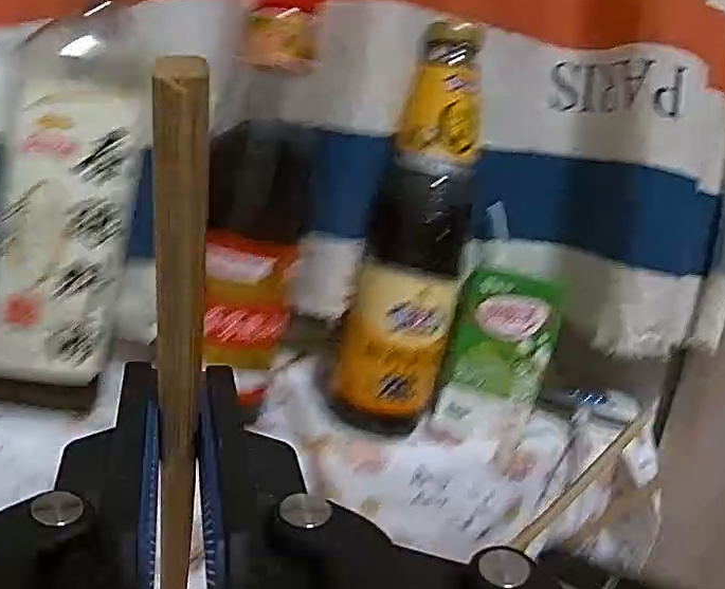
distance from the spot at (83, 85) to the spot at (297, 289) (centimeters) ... 17.9
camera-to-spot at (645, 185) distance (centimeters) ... 38.3
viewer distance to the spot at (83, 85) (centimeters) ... 25.6
